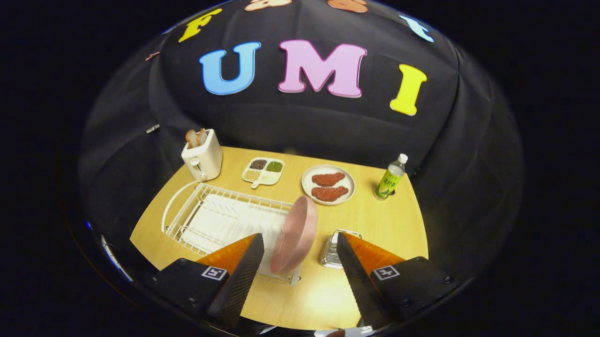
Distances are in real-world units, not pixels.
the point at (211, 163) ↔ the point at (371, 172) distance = 0.683 meters.
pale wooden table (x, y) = (375, 225)
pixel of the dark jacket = Not in the image.
